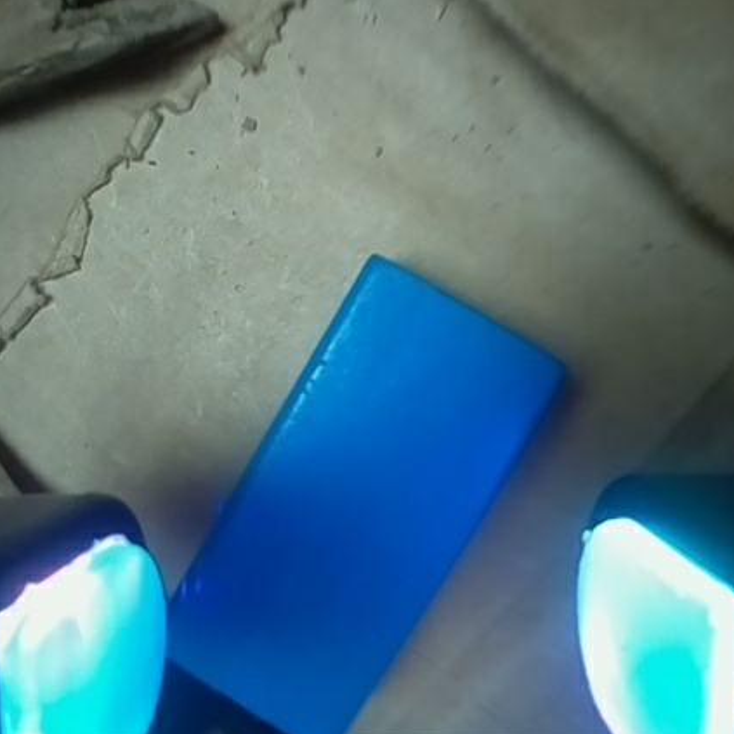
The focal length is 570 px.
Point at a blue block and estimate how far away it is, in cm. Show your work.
Position in the image: (408, 419)
Edges: (240, 703), (473, 309)
Size in pixels = √((473 - 240)² + (703 - 309)²) = 458 px
Physical size ≈ 6.1 cm
Distance = focal length · physical size / size in pixels = 570 · 6.1 / 458 = 7.6 cm
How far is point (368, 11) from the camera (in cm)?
8.5
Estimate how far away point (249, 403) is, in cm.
9.0
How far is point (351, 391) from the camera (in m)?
0.07
